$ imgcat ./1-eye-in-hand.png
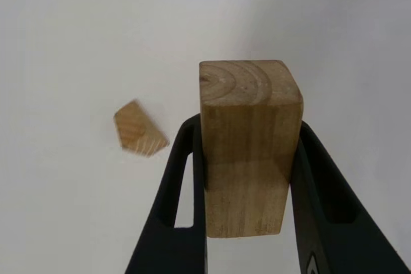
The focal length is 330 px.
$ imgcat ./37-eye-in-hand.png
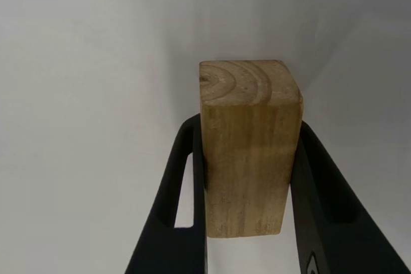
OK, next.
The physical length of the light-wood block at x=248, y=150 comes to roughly 2.5 inches.
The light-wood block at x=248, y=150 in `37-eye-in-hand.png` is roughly 1.1 inches across.
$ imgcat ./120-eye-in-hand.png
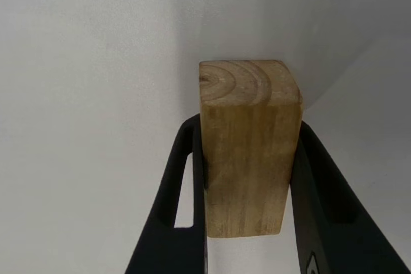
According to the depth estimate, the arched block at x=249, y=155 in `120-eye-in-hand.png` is 3.6 inches from the camera.
